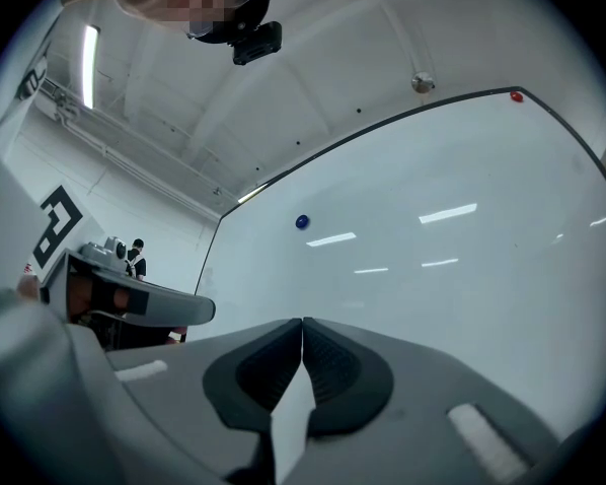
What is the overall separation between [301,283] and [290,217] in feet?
0.51

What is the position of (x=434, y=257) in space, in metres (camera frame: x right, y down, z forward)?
(0.146, 0.017, 0.141)

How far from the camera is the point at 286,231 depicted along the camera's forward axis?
1.071 feet

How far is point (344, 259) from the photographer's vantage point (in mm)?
215

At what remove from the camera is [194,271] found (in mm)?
2581

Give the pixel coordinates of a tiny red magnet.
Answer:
(516,97)

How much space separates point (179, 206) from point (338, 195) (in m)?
3.44

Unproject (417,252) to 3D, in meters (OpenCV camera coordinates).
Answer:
(0.133, 0.011, 0.156)

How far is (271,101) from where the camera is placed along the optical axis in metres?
1.63

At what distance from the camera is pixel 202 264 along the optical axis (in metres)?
2.73

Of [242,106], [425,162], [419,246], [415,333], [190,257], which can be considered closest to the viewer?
[415,333]

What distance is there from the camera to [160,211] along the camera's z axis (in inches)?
87.57

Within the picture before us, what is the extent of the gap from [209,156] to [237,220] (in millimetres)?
2885

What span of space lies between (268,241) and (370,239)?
236 mm

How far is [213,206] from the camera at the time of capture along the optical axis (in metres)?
2.89

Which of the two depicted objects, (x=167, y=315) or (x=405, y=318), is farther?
(x=405, y=318)

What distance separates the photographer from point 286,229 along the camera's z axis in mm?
329

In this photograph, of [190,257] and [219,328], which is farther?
[190,257]
